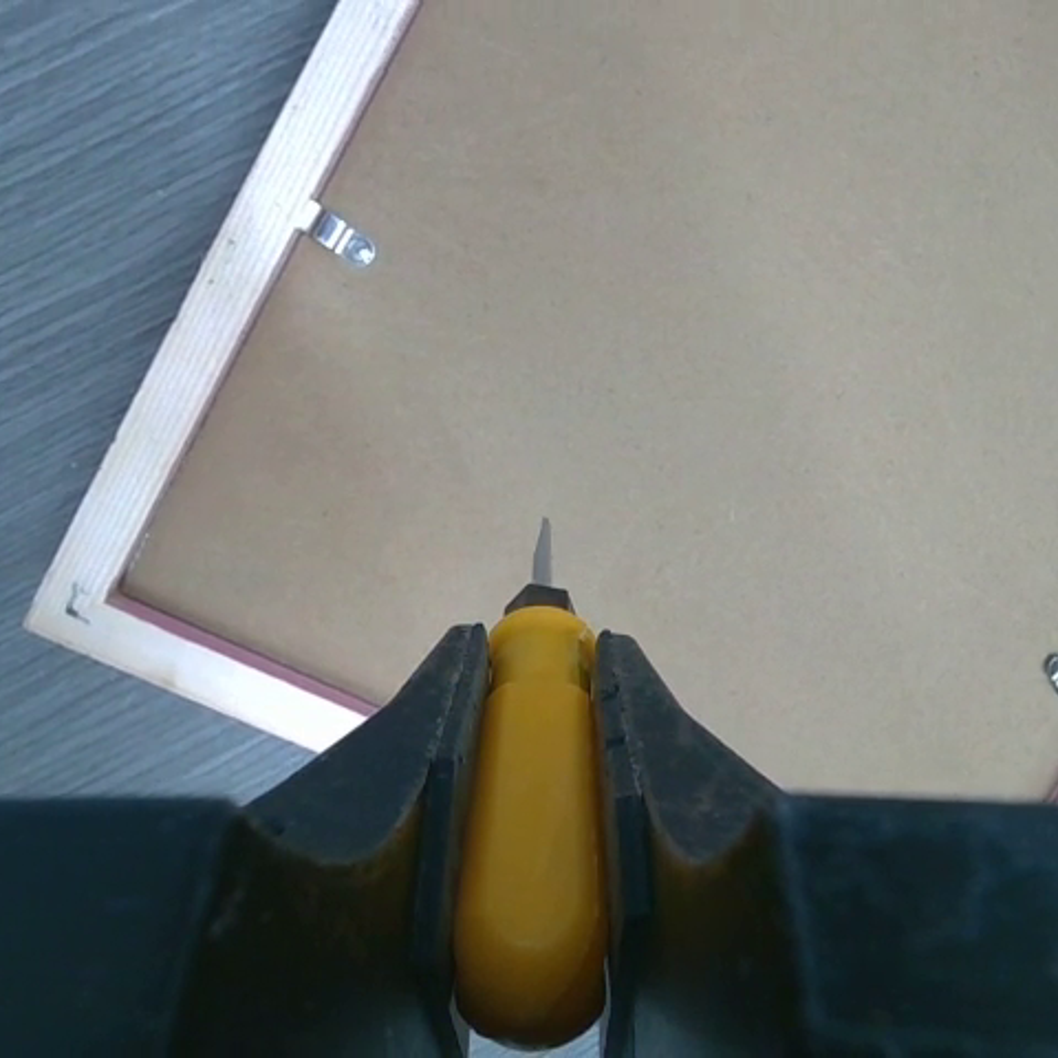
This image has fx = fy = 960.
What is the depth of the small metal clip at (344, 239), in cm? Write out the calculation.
Physical size ≈ 1.9 cm
Edges: (309, 216), (373, 259)
Apparent size = √((373 - 309)² + (259 - 216)²) = 77 px
Depth = focal length × physical size / apparent size = 960 × 1.9 / 77 = 23.7 cm
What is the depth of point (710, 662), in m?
0.297
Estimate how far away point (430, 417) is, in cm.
26.5
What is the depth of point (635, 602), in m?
0.288
